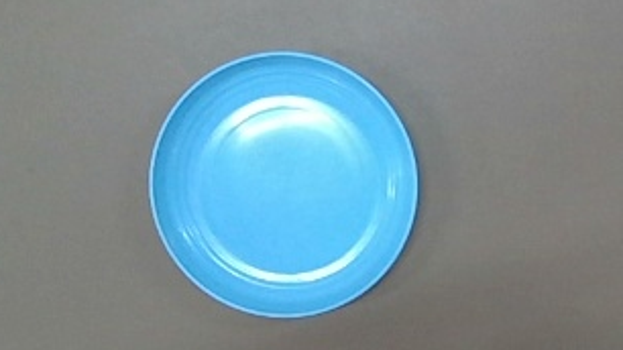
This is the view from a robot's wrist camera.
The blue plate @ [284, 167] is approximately 0.196m in width.
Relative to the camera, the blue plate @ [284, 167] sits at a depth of 0.599m.
